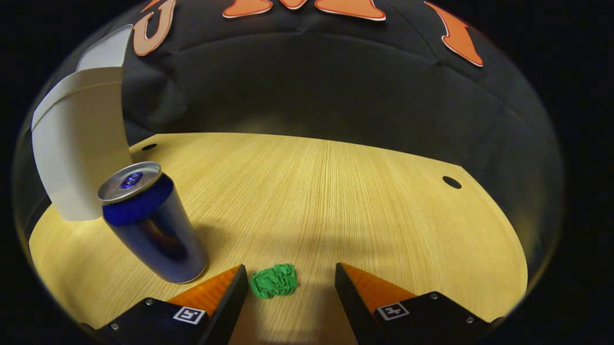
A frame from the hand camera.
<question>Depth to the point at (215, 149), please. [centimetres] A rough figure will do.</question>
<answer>36 centimetres, roughly.</answer>
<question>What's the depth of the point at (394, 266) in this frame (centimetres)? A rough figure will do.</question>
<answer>Approximately 15 centimetres.</answer>
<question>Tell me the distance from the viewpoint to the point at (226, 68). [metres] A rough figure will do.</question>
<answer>Depth: 0.33 metres.</answer>
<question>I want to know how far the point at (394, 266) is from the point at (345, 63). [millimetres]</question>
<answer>I'd say 388 millimetres.</answer>
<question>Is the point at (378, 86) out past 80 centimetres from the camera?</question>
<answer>No.</answer>
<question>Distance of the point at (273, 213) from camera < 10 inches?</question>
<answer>Yes.</answer>
